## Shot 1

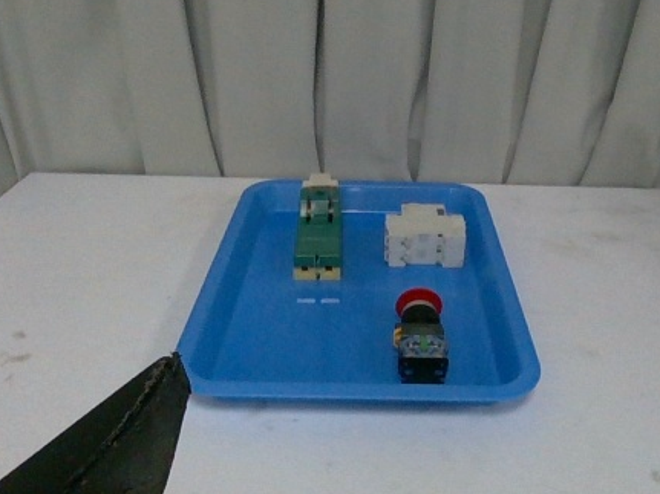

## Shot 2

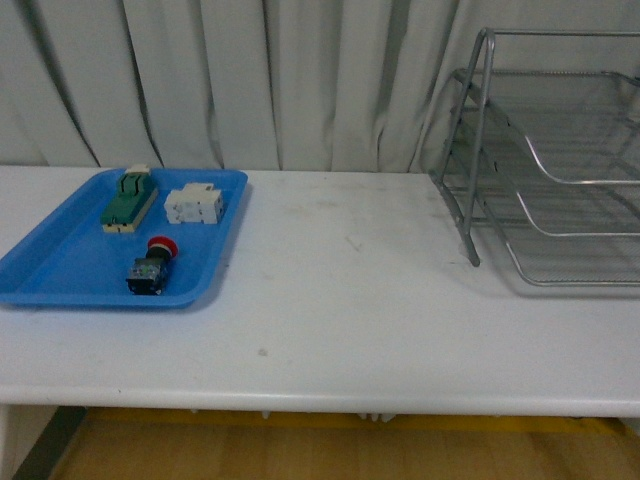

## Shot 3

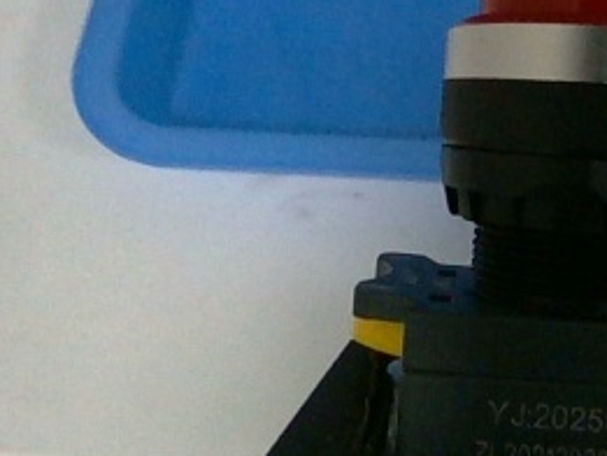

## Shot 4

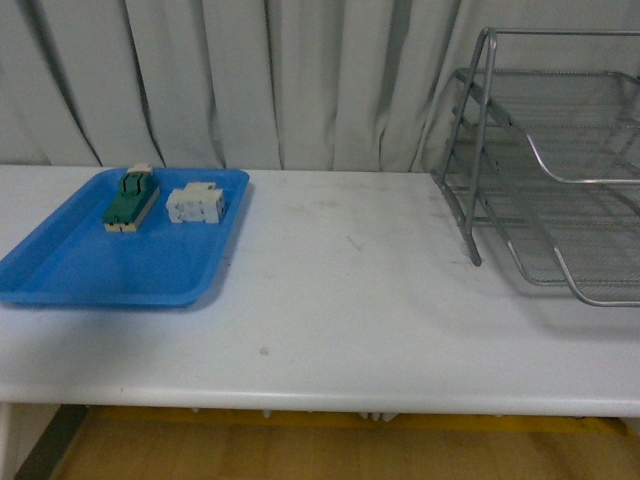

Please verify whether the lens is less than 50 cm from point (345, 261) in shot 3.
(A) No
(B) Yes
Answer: B
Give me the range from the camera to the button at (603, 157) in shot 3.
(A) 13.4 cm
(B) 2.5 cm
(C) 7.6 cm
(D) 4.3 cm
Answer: C
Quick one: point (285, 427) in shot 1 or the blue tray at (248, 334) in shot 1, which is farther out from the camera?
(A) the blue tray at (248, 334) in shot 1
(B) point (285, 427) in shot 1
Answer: A
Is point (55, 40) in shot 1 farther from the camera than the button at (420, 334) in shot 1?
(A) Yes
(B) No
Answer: A
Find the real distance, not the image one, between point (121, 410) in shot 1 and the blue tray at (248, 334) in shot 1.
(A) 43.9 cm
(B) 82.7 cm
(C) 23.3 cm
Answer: A
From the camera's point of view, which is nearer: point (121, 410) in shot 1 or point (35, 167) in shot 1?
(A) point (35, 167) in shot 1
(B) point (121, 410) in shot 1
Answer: B
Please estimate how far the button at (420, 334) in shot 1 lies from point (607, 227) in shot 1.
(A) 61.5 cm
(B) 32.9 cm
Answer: B
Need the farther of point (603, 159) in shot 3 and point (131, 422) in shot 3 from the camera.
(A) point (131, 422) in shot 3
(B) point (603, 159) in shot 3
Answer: A
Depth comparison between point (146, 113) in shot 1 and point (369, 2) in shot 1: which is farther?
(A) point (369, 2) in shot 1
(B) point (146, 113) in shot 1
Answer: B
